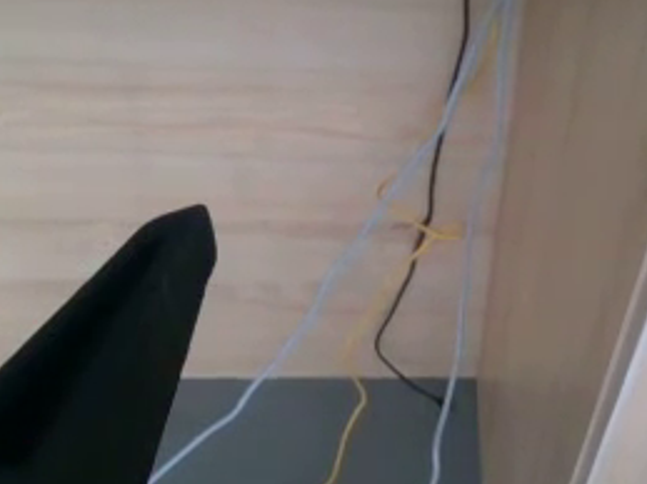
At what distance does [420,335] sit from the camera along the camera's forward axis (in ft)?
3.533

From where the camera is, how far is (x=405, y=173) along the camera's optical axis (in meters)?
0.885

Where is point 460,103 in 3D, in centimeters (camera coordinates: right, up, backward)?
(13.5, 13.5, -81.2)

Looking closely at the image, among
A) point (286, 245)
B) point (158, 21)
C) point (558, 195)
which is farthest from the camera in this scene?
point (286, 245)

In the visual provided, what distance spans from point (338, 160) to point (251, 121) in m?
0.098

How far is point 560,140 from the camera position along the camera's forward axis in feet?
1.867

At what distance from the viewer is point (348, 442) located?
3.569 feet

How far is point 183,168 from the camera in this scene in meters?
0.915

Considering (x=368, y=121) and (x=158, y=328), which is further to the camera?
(x=368, y=121)

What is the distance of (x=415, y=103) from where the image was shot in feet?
2.699

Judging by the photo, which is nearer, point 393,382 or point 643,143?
point 643,143

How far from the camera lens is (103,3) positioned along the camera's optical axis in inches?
30.98

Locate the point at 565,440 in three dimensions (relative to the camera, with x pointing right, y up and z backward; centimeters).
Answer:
(16.1, -13.5, -53.2)

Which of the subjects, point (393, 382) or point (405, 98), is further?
point (393, 382)

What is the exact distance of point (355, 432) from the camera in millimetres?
1093

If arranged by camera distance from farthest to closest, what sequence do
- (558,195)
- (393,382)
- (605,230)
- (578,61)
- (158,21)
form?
(393,382) → (158,21) → (558,195) → (578,61) → (605,230)

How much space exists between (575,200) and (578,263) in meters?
0.042

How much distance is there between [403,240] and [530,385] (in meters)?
0.321

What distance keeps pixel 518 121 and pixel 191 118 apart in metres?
0.328

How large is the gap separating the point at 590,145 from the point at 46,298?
2.625 ft

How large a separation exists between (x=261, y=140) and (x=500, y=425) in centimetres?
39.2

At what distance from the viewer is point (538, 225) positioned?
2.153 ft

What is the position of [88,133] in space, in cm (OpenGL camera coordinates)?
(-23.3, 10.7, -89.5)
